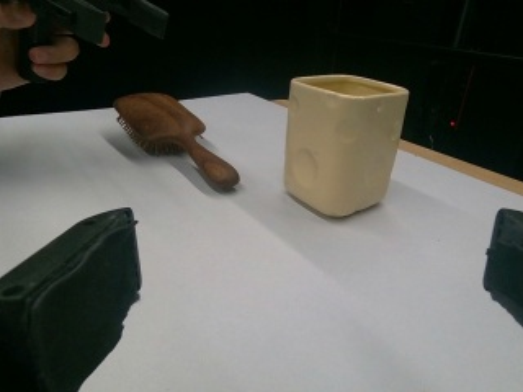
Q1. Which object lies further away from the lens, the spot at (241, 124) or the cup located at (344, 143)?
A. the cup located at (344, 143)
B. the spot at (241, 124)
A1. B.

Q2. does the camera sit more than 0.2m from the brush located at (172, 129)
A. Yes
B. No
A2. A.

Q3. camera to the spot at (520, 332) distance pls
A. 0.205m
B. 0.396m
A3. A.

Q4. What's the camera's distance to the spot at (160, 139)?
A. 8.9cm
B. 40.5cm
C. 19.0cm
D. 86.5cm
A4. B.

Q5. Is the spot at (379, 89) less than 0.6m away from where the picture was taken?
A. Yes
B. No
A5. A.

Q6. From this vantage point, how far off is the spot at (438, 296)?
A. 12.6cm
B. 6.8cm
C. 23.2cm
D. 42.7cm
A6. C.

